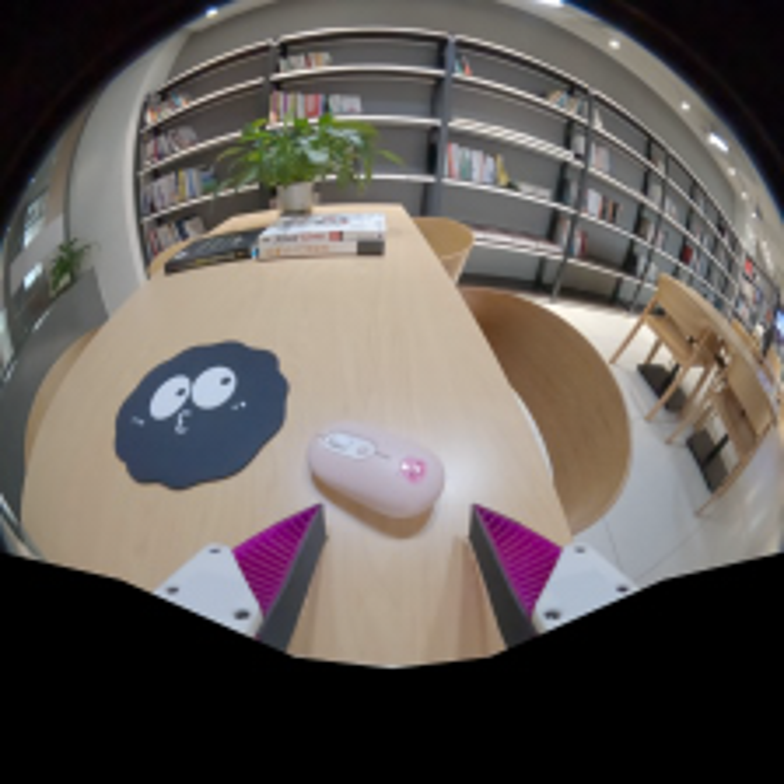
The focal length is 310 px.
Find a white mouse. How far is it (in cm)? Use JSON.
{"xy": [386, 470], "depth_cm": 19.5}
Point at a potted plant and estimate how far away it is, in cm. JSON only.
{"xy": [288, 155], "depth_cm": 52.1}
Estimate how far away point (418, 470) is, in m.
0.194
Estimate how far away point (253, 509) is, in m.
0.200
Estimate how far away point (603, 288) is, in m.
2.487
